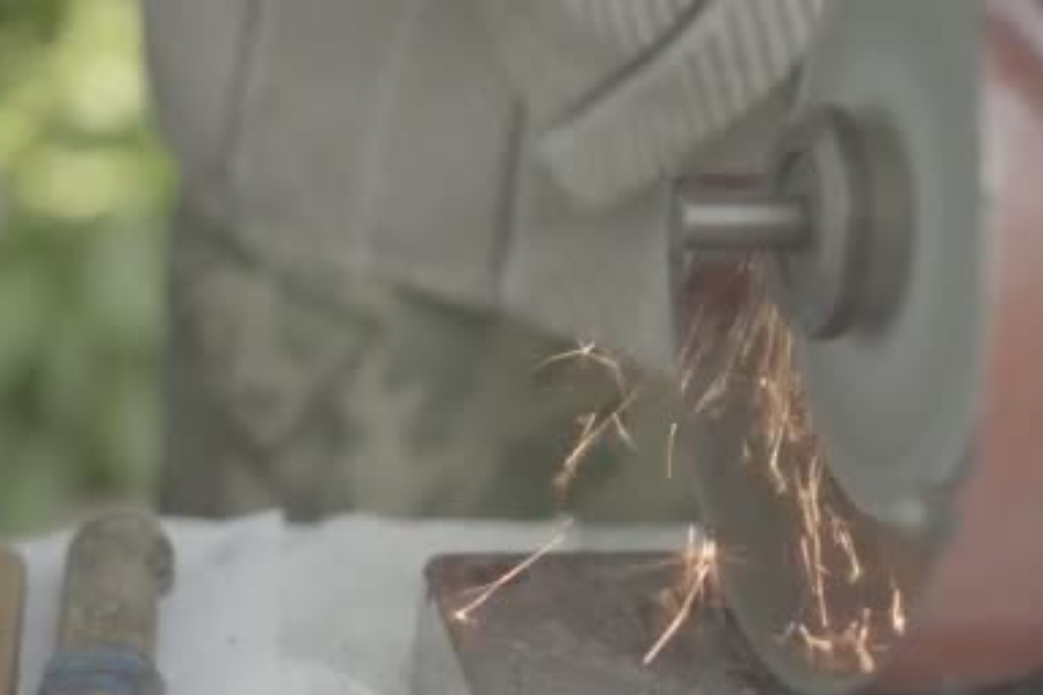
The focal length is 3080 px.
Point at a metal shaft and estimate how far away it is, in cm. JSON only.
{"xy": [740, 221], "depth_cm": 79.3}
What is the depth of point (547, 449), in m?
1.18
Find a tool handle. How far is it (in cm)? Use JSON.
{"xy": [115, 585], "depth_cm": 96.2}
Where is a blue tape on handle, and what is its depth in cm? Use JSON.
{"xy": [101, 674], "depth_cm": 91.0}
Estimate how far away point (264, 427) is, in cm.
117.3
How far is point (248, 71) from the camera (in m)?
1.09
